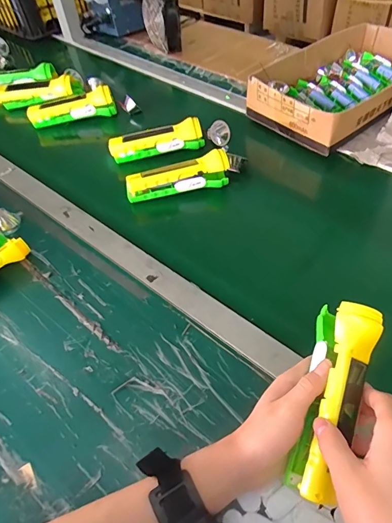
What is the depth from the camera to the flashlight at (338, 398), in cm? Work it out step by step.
Edge pixels: (357, 303), (305, 499)
True size across the line of sight ≈ 17.6 cm
Size in the image = √((357 − 305)² + (499 − 303)²) = 203 px
Focal length ≈ 370 px
Distance from the camera = focal length × true size / size in the image = 370 × 17.6 / 203 = 32.1 cm
